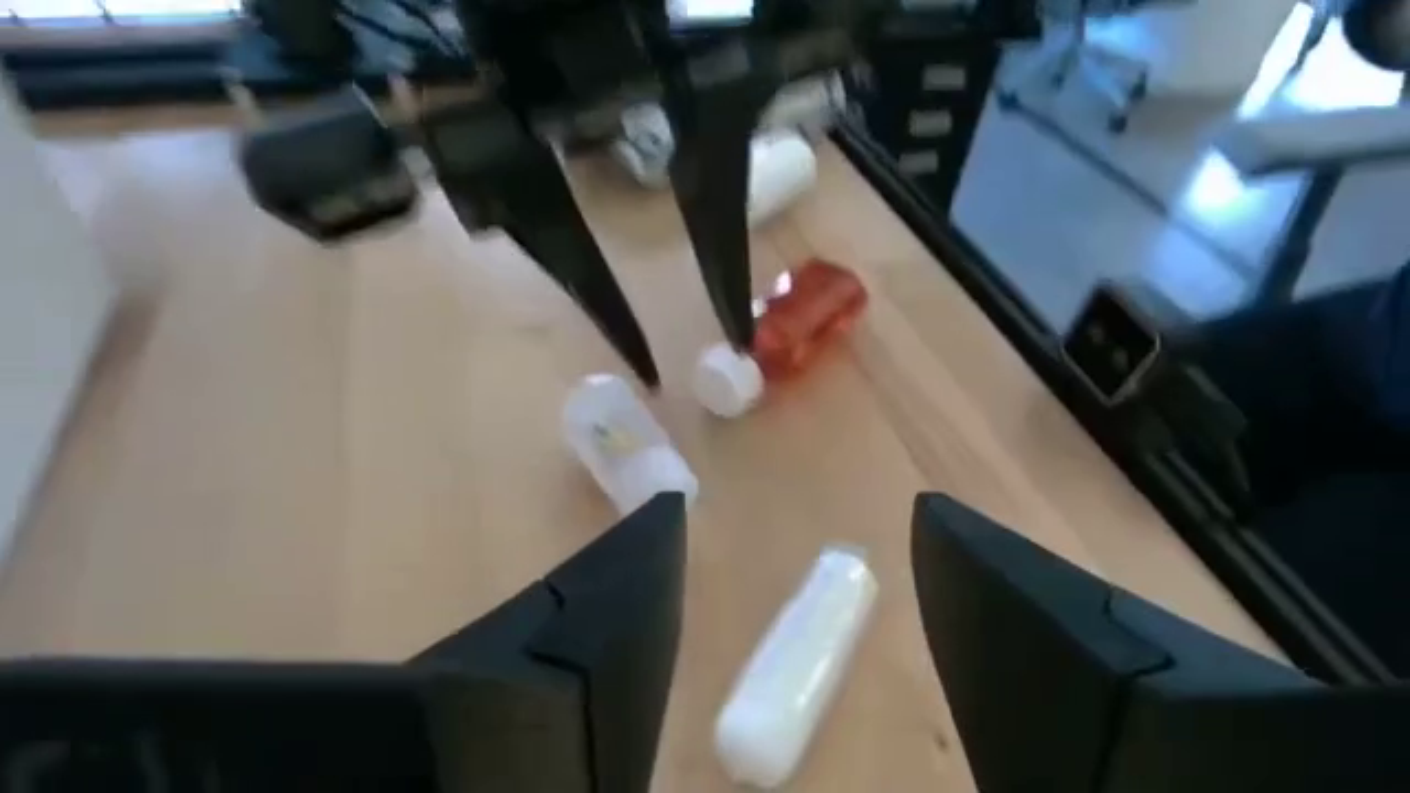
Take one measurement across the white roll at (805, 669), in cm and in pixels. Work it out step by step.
Physical span ≈ 2.8 cm
Endpoints: (761, 645), (836, 686)
Apparent span = sqrt((836 - 761)^2 + (686 - 645)^2) = 85 px
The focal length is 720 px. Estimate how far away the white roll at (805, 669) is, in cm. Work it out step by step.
Depth = focal length * physical span / apparent span = 720 * 2.8 / 85 = 23.7 cm
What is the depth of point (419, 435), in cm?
31.8
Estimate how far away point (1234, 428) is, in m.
0.299
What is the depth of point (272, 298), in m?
0.376
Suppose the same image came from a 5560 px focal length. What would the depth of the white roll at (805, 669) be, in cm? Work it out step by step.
Depth = focal length * physical span / apparent span = 5560 * 2.8 / 85 = 183.2 cm
